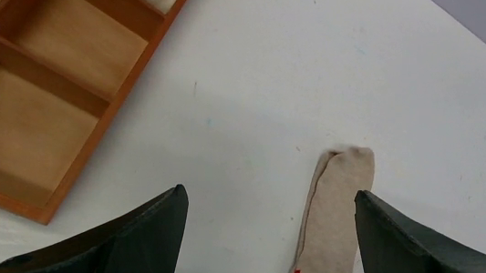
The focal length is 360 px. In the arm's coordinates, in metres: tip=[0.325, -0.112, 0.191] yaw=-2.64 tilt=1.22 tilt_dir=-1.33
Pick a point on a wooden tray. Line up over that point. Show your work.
Wooden tray: at (77, 37)
Spot straight below the gripper: (152, 220)
Offset right in the picture ≈ -0.074 m
Offset up in the picture ≈ 0.139 m
Picture right, in the arm's axes = (cos(yaw), sin(yaw)) = (cos(-2.64), sin(-2.64)) = (-0.877, -0.481)
Picture up, in the arm's axes = (-sin(yaw), cos(yaw)) = (0.481, -0.877)
Move = offset right × picture right + offset up × picture up = -0.074 × (-0.877, -0.481) + 0.139 × (0.481, -0.877) = (0.132, -0.086) m
Target = tip + move = (0.325, -0.112) + (0.132, -0.086) = (0.457, -0.198) m
Length of the move = √(0.132² + (-0.086)²) = 0.158 m
Already lined up (within 0.02 m)? 0.158 ≥ 0.02, so no
